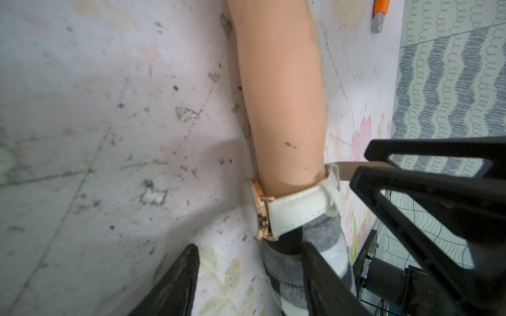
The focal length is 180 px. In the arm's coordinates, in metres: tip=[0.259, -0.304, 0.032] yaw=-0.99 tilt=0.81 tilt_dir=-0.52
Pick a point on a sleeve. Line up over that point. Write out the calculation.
Sleeve: pixel (285, 262)
Going straight down, the gripper lands at: (226, 237)
Error right in the picture: about 0.018 m
Error up in the picture: about -0.008 m
Picture right, in the arm's axes = (cos(yaw), sin(yaw)) = (cos(-0.99), sin(-0.99)) = (0.549, -0.836)
Picture up, in the arm's axes = (-sin(yaw), cos(yaw)) = (0.836, 0.549)
Move = error right * picture right + error up * picture up = 0.018 * (0.549, -0.836) + (-0.008) * (0.836, 0.549) = (0.003, -0.019) m
New position = tip + move = (0.259, -0.304) + (0.003, -0.019) = (0.262, -0.323) m
Length of the move = sqrt(0.003^2 + (-0.019)^2) = 0.019 m
Lined up before moving (within 0.02 m)? 0.019 < 0.02, so yes
